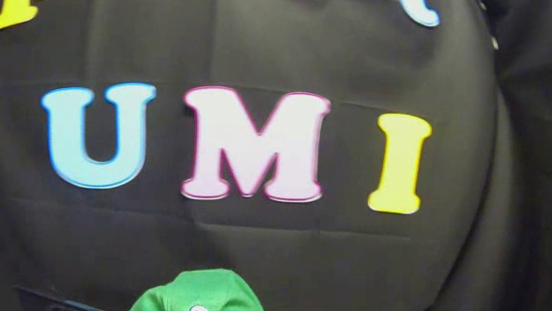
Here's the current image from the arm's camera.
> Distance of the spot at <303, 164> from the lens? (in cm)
About 77.9 cm
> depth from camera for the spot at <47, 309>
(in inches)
About 14.5 in
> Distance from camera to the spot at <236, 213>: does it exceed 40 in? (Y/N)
N
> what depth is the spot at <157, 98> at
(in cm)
About 71.7 cm
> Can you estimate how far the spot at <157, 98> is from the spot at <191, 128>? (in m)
About 0.124 m
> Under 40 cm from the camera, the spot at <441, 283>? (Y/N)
N
